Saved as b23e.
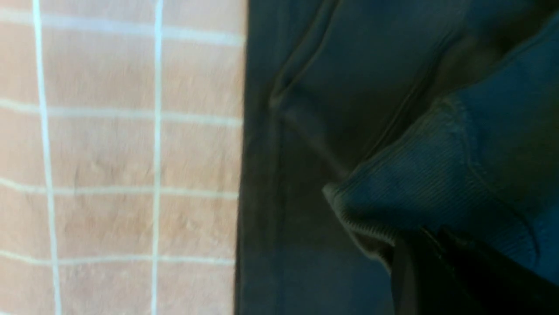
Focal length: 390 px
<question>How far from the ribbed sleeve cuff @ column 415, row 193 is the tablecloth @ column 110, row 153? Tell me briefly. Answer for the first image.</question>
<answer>Roughly 139 millimeters in a straight line.</answer>
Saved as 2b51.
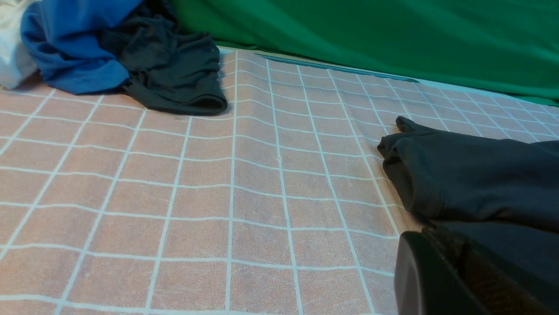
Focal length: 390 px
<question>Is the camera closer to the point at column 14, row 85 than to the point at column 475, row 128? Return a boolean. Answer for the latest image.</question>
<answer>true</answer>
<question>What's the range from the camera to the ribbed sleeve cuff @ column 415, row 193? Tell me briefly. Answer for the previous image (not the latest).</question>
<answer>The camera is 142 millimeters from the ribbed sleeve cuff @ column 415, row 193.</answer>
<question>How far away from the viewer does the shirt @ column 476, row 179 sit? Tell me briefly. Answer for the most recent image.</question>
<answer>371 millimeters.</answer>
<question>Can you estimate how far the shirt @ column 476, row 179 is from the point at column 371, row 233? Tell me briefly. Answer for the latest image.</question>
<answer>approx 123 millimeters</answer>
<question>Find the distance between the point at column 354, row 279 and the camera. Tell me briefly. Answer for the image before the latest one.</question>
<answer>Estimated at 205 millimeters.</answer>
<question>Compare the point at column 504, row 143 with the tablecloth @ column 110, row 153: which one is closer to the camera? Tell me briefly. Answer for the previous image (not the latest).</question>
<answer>Pretty sure it's the point at column 504, row 143.</answer>
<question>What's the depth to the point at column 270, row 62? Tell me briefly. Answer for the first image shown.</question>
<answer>I'd estimate 180 millimeters.</answer>
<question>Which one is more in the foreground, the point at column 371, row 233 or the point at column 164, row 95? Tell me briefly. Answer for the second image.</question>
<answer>The point at column 371, row 233 is nearer.</answer>
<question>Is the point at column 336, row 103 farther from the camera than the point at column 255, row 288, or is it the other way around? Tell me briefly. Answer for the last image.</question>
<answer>It would be the point at column 336, row 103.</answer>
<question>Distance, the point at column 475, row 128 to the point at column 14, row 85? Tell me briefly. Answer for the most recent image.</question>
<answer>546 millimeters</answer>
